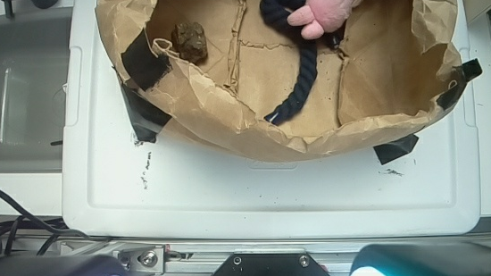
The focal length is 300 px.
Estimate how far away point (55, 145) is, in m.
0.360
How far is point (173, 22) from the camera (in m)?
0.291
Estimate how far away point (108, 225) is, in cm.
28.0
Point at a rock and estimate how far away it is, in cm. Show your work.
Pixel: (187, 35)
Opposite edges: (173, 45), (206, 40)
Size in pixels = sqrt((206 - 173)^2 + (45 - 40)^2) = 33 px
Real size: about 3.2 cm
Distance = focal length * real size / size in pixels = 300 * 3.2 / 33 = 29.1 cm
